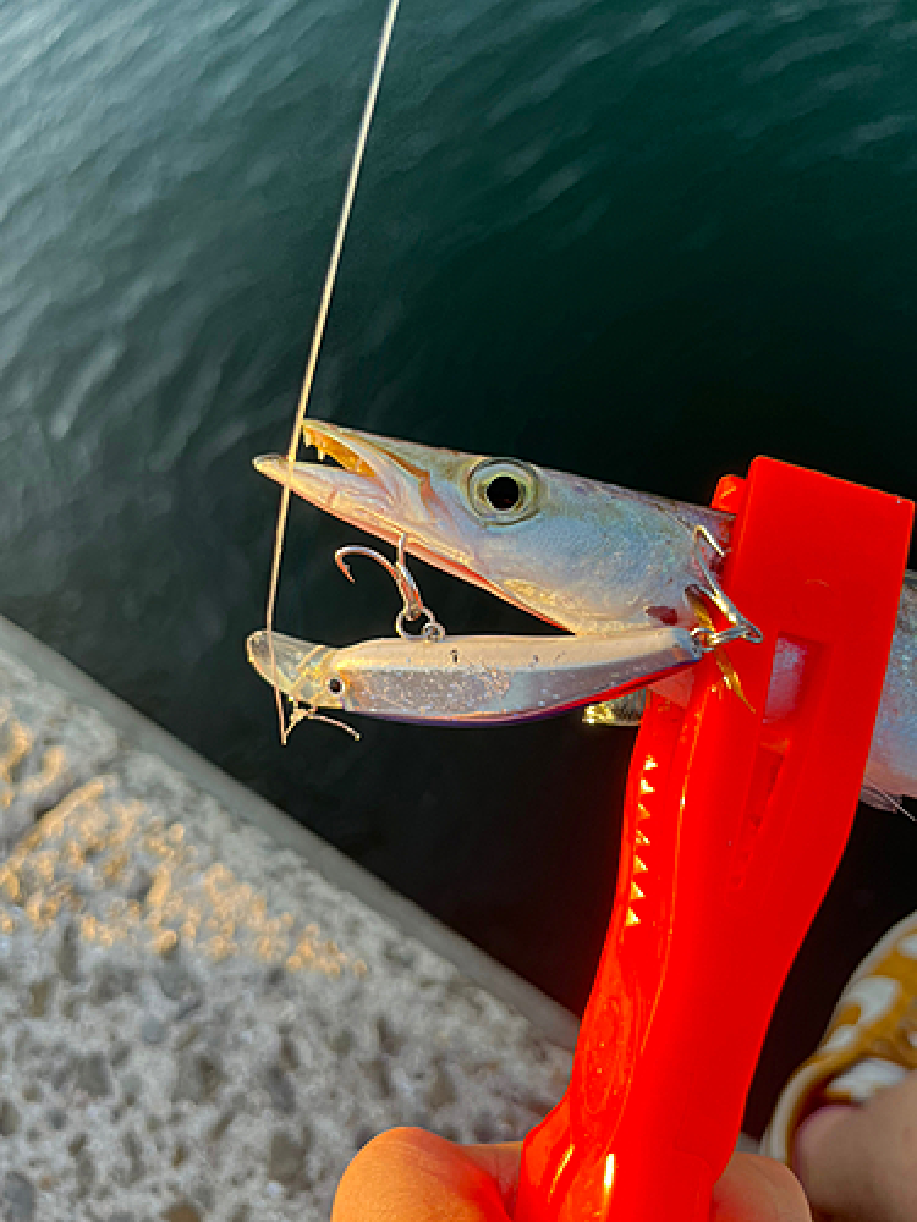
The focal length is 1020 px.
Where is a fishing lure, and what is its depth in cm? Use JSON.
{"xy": [468, 673], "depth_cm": 19.3}
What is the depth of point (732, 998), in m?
0.20
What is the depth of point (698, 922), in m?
0.20
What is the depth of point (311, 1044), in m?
0.29
